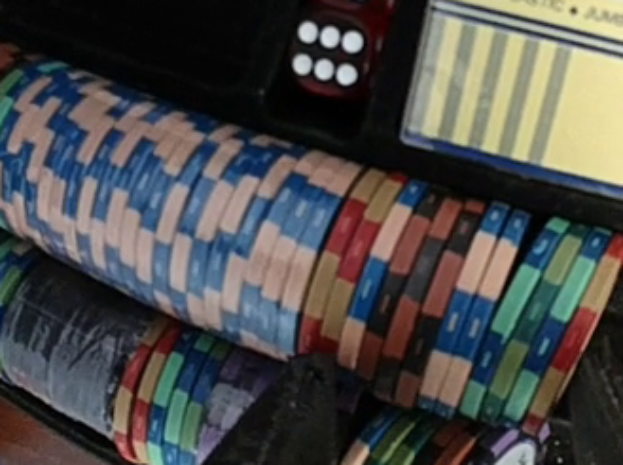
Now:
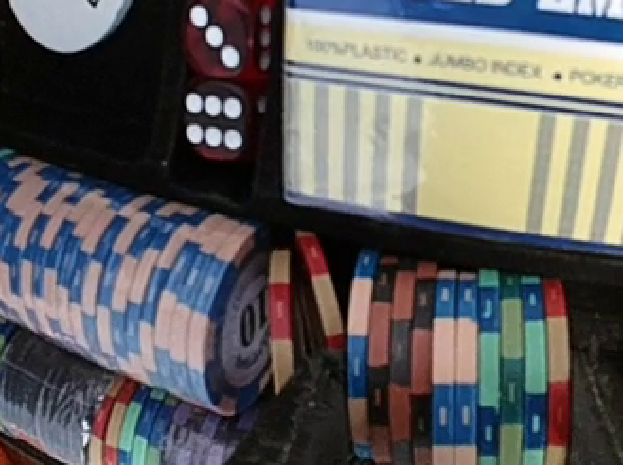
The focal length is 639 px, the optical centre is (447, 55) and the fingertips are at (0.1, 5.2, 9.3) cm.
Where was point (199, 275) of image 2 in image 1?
[308, 206]
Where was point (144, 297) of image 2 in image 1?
[239, 227]
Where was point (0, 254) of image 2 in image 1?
[57, 169]
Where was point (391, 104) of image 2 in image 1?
[538, 51]
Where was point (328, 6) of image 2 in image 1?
out of view
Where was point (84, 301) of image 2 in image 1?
[160, 227]
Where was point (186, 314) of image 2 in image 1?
[290, 248]
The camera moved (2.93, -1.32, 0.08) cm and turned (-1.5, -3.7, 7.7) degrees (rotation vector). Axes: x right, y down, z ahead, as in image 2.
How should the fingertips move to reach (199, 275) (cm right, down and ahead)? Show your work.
Same point in image 1: (308, 206)
Lens distortion: too large to triangulate
Depth by eye: about 9.7 cm
Right of the camera: about -4.2 cm
Down from the camera: about 3.7 cm
Offset = (right, down, depth) - fingertips = (-4.2, 3.7, 9.7) - (0.1, 5.2, 9.3) = (-4.3, -1.5, 0.4) cm
Between the fingers? maybe
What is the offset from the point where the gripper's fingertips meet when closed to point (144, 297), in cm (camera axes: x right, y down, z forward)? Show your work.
Same point in image 1: (239, 227)
Lens distortion: too large to triangulate
Depth by eye: about 9.6 cm
Right of the camera: about -5.2 cm
Down from the camera: about 4.2 cm
Offset = (right, down, depth) - fingertips = (-5.2, 4.2, 9.6) - (0.1, 5.2, 9.3) = (-5.3, -1.0, 0.3) cm
Between the fingers? no
